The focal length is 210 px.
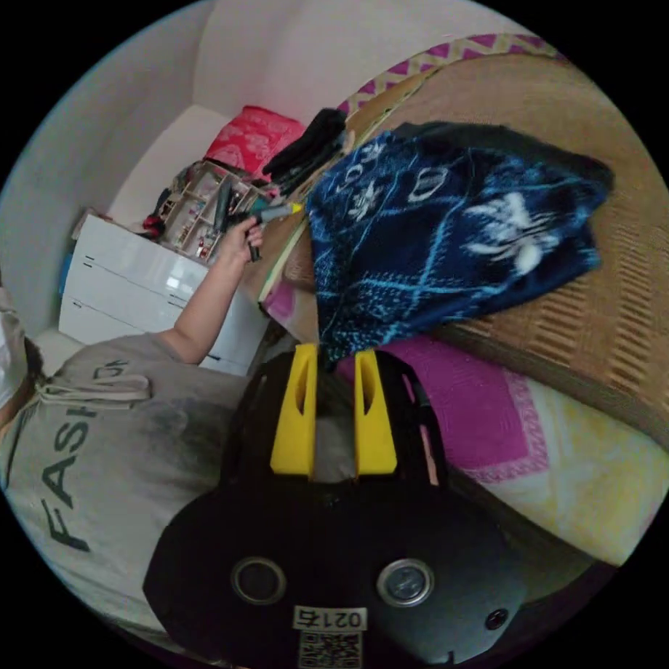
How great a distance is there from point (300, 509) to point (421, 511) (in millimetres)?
32

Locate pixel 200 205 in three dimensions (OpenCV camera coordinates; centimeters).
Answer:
(-196.2, -190.5, 232.8)

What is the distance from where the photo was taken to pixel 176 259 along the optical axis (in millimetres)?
2006

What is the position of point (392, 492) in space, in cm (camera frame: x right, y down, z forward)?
(1.6, 4.3, 4.5)

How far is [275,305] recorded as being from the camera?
1.757 ft

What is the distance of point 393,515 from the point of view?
3.8 centimetres

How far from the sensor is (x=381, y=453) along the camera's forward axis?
61mm

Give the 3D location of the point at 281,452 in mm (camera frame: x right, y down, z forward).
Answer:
(-18, 40, 62)

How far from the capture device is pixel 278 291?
21.45 inches

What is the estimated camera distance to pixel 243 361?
2.905 meters

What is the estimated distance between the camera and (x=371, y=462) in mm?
59

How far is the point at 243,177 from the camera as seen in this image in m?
2.287

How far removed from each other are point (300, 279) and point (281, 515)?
45.7 centimetres

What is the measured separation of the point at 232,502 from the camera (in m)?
0.041

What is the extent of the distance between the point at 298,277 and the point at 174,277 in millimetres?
2534
